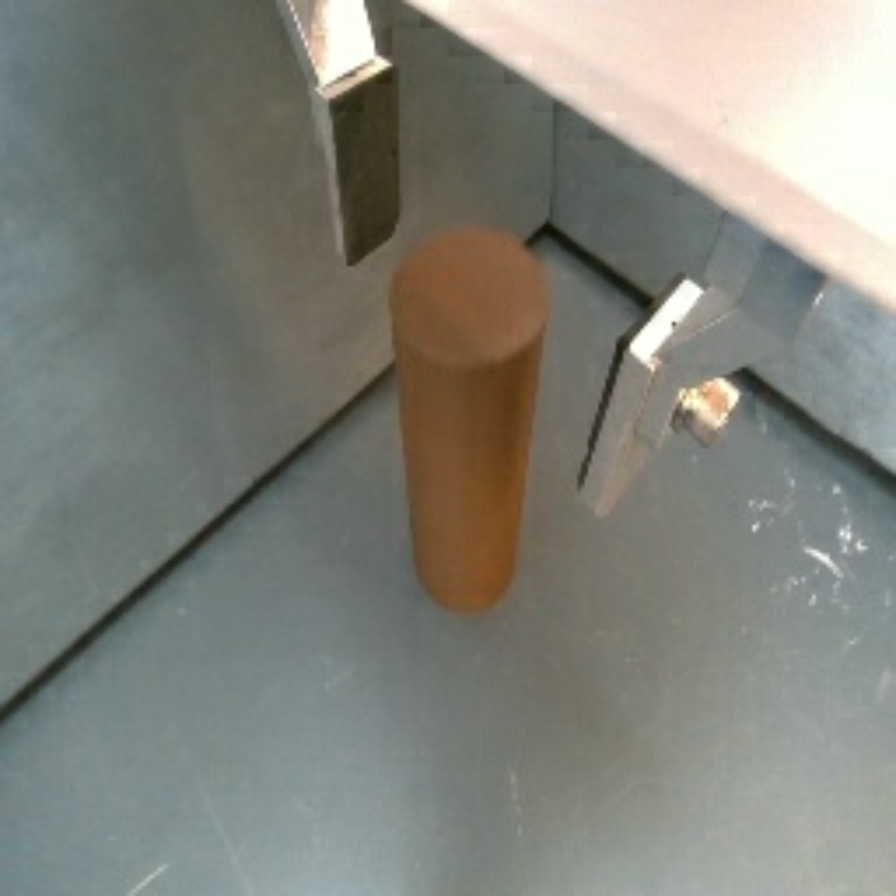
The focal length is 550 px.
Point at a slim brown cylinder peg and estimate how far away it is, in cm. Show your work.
Pixel: (467, 306)
Endpoints: (404, 420), (530, 420)
Size in the image = 530 - 404 = 126 px
Real size: about 3.4 cm
Depth = focal length * real size / size in the image = 550 * 3.4 / 126 = 14.8 cm
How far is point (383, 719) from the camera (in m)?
0.189
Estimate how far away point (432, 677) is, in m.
0.196
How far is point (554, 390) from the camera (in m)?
0.257
